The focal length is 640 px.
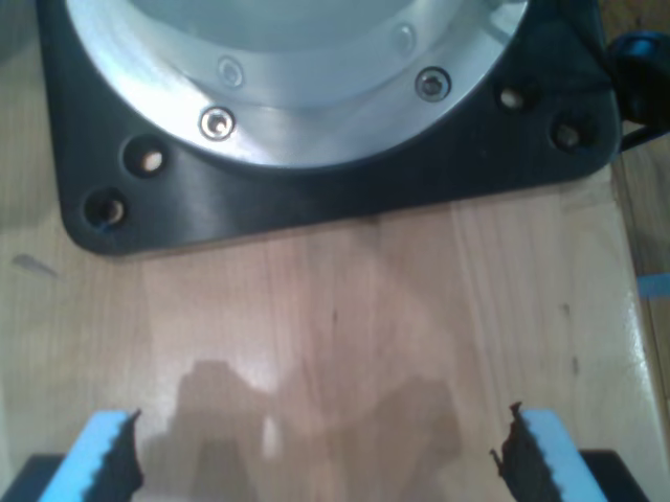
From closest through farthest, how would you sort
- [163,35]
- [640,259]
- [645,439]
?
1. [163,35]
2. [645,439]
3. [640,259]

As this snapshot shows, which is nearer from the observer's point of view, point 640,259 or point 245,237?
point 245,237

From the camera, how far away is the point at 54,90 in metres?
0.175

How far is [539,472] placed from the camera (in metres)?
0.110

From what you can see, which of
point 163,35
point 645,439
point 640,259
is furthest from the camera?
point 640,259

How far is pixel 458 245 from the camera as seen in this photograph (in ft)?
0.557

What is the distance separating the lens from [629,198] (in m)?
0.896

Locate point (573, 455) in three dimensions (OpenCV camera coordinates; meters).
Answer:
(0.040, 0.034, 0.109)

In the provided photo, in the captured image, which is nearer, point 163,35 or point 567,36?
point 163,35

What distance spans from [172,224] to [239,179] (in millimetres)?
24

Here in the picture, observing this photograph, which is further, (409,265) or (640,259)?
(640,259)

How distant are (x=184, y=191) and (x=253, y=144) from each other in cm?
2.8

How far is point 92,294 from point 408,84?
0.103 metres

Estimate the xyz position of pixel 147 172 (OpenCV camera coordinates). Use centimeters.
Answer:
(-5.1, -2.3, 17.4)

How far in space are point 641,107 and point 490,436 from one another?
0.094m

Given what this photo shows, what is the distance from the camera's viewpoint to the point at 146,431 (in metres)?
0.171

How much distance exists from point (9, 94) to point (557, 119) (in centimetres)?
15.0

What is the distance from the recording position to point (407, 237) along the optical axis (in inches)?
6.72

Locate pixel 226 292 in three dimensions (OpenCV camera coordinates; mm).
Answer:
(-30, 10, 173)

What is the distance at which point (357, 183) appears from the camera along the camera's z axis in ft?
0.505

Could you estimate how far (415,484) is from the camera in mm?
166

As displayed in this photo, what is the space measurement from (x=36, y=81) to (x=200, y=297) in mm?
77

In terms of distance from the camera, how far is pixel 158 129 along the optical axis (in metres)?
0.156
